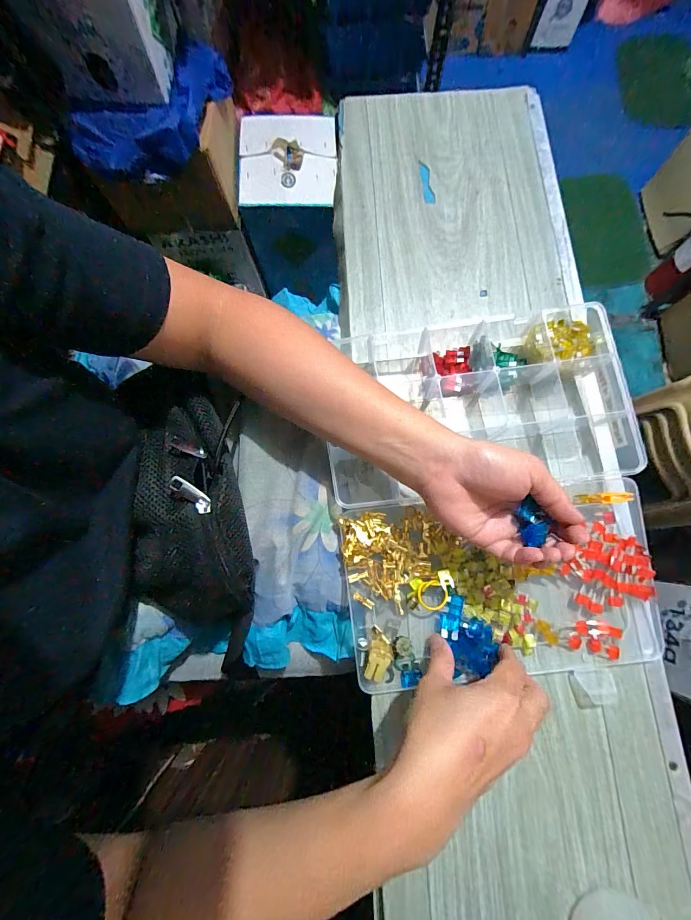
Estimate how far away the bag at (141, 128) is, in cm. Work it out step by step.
Endpoints: (78, 160), (229, 73)
Physical span ≈ 34.2 cm
Span in pixels = sqrt((229 - 78)^2 + (160 - 73)^2) = 174 px
Focal length ≈ 360 px
Depth = focal length * physical span / span in pixels = 360 * 34.2 / 174 = 70.8 cm
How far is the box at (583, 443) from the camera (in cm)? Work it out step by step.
Endpoints: (491, 319), (537, 675)
Physical span ≈ 33.4 cm
Span in pixels = sqrt((537 - 491)^2 + (675 - 319)^2) = 359 px
Depth = focal length * physical span / span in pixels = 360 * 33.4 / 359 = 33.5 cm
